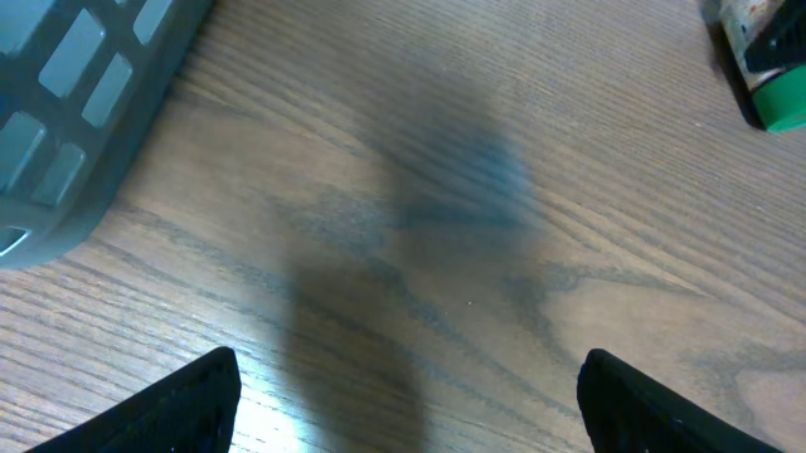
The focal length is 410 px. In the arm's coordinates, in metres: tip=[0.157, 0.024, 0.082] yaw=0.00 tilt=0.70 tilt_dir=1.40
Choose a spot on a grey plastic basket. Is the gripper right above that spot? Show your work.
Grey plastic basket: pixel (91, 50)
Where the gripper would land: (372, 348)
Error right in the picture: about -0.099 m
Error up in the picture: about 0.096 m
Picture right, in the arm's axes = (cos(yaw), sin(yaw)) = (cos(0.00), sin(0.00)) = (1.000, 0.000)
Picture up, in the arm's axes = (-sin(yaw), cos(yaw)) = (0.000, 1.000)
Move = error right * picture right + error up * picture up = -0.099 * (1.000, 0.000) + 0.096 * (0.000, 1.000) = (-0.099, 0.096) m
Goal = tip + move = (0.157, 0.024) + (-0.099, 0.096) = (0.058, 0.120) m
Length of the move = sqrt((-0.099)^2 + 0.096^2) = 0.138 m
Lined up (within 0.02 m)? 0.138 >= 0.02, so no
